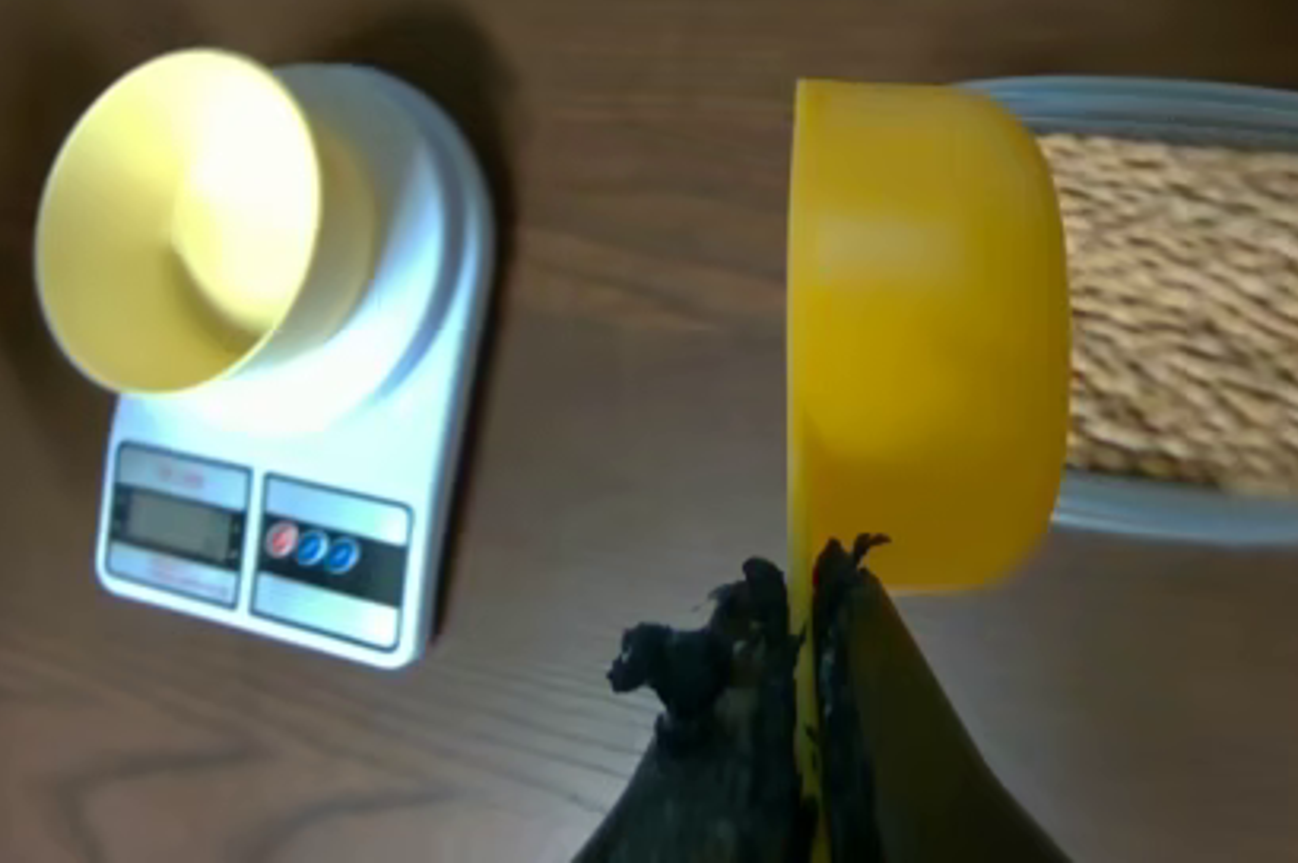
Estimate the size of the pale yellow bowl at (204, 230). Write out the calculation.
Real size ≈ 12.0 cm
Edges: (36, 266), (357, 166)
Apparent size = √((357 − 36)² + (266 − 166)²) = 336 px
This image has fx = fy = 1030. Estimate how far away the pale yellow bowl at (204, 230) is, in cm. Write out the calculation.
Depth = focal length × real size / apparent size = 1030 × 12.0 / 336 = 36.8 cm
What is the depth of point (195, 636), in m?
0.417
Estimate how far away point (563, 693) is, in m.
0.373
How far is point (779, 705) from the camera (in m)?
0.073
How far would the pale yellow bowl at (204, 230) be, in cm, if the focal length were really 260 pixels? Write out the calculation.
Depth = focal length × real size / apparent size = 260 × 12.0 / 336 = 9.3 cm
